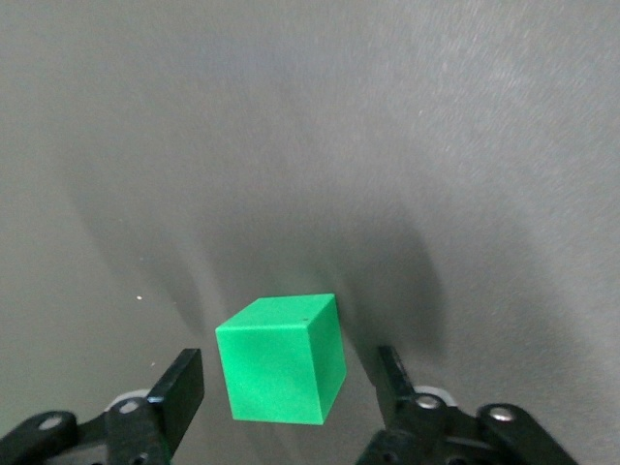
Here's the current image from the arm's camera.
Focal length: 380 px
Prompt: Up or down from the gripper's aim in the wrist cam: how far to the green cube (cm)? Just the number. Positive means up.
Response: 3.0

